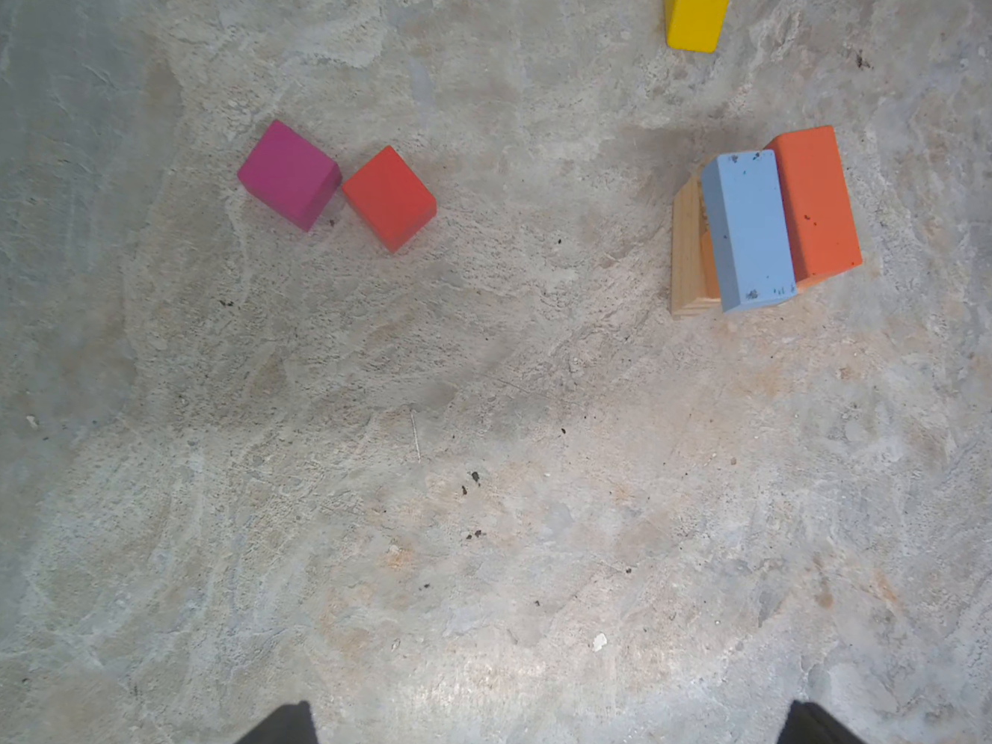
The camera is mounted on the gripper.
Q: If you pull the blue block at (740, 183) toward the centre of the photo, on which side of it are you, left or right? Return JSON.
A: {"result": "left"}
Q: Would pushing the magenta block at (291, 177) toward the blue block at (740, 183) send it rightward in this image? Return JSON.
A: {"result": "yes"}
Q: Which side of the orange block at (809, 161) is its far side from the gripper, right or left, as the camera sees it? Return JSON.
A: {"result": "right"}
Q: Which side of the frame should the arm head for if it wants to avoid the magenta block at (291, 177): right or left? Return JSON.
A: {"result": "right"}
